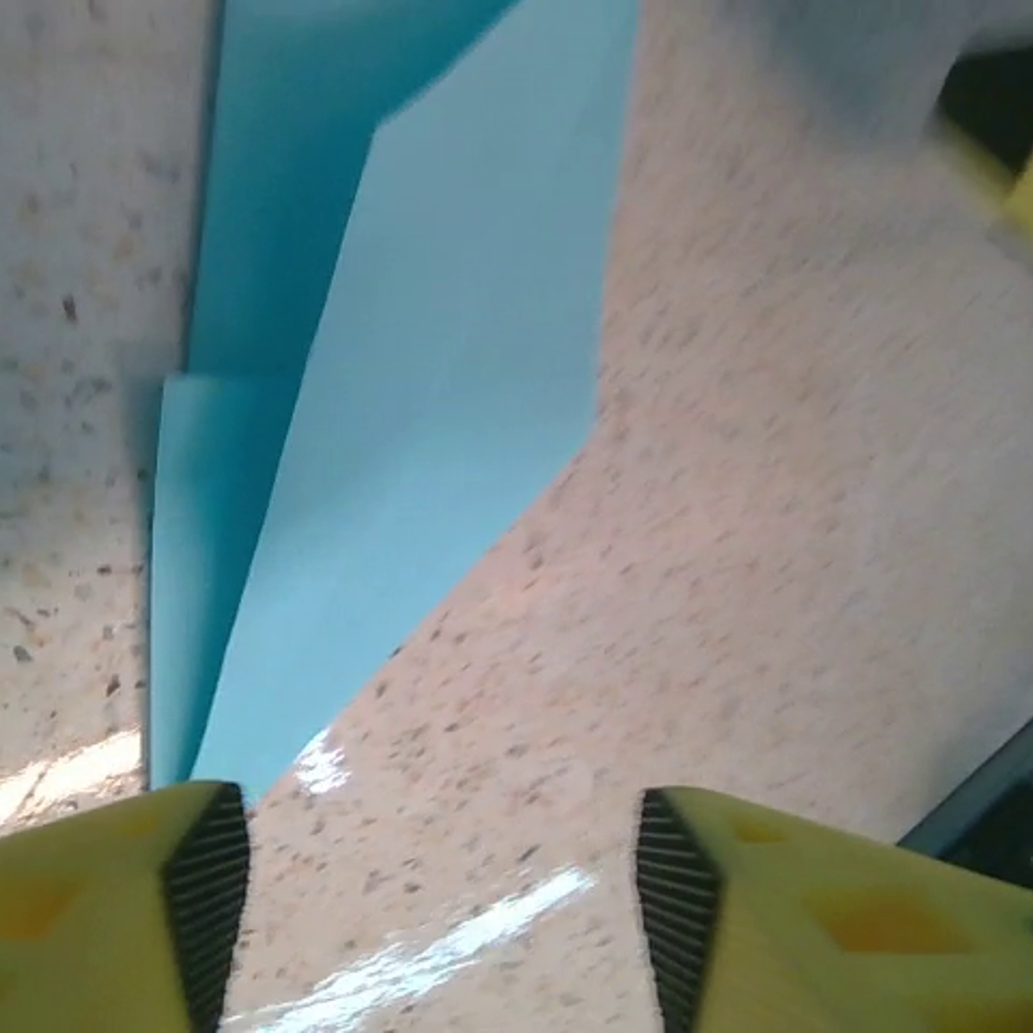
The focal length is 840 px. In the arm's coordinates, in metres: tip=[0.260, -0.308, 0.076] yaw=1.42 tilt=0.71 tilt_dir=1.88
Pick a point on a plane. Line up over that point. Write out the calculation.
Plane: at (409, 431)
Where the gripper would land: (214, 661)
Offset right in the image ≈ 0.042 m
Offset up in the image ≈ 0.038 m
Image right, in the arm's axes = (cos(yaw), sin(yaw)) = (cos(1.42), sin(1.42)) = (0.150, 0.989)
Image up, in the arm's axes = (-sin(yaw), cos(yaw)) = (-0.989, 0.150)
Move = offset right × image right + offset up × image up = 0.042 × (0.150, 0.989) + 0.038 × (-0.989, 0.150) = (-0.031, 0.047) m
Target = tip + move = (0.260, -0.308) + (-0.031, 0.047) = (0.229, -0.261) m
Distance to move = √((-0.031)² + 0.047²) = 0.056 m
Already lined up (within 0.02 m)? 0.056 ≥ 0.02, so no
